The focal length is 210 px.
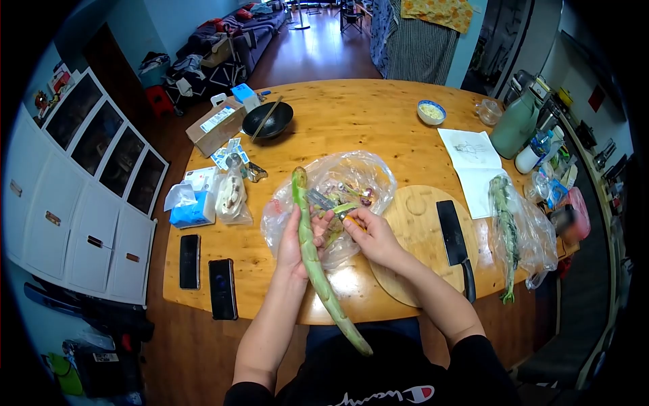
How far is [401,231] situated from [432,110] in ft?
1.645

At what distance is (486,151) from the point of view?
1.931 ft

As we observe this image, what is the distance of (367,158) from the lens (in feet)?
1.590

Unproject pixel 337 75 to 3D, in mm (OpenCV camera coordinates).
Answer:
(169, -1543, 2038)

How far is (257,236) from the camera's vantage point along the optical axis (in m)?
0.534

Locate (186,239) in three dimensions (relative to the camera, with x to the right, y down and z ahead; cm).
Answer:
(-41.5, 9.2, 53.1)

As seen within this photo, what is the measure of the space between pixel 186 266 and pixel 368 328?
56.9 centimetres

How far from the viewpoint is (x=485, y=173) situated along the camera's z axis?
552 millimetres

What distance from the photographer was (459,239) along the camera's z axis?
468mm

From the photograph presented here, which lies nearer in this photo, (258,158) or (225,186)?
(225,186)

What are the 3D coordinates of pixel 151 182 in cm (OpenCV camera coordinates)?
(-150.2, -23.7, 135.6)

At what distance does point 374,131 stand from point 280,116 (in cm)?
32.1

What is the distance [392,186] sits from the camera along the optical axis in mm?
441

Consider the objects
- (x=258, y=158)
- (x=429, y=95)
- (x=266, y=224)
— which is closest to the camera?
(x=266, y=224)

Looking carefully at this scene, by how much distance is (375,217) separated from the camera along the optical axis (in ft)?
1.223

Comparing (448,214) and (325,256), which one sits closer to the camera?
(325,256)

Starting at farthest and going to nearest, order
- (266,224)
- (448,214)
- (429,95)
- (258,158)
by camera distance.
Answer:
(429,95) > (258,158) > (448,214) > (266,224)

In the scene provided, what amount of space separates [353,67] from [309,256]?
100.59 inches

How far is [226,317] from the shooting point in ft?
1.459

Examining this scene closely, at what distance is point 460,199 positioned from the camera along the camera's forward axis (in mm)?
533

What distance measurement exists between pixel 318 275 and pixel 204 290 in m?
0.378

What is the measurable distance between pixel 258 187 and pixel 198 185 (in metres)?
0.197

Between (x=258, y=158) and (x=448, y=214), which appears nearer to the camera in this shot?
(x=448, y=214)
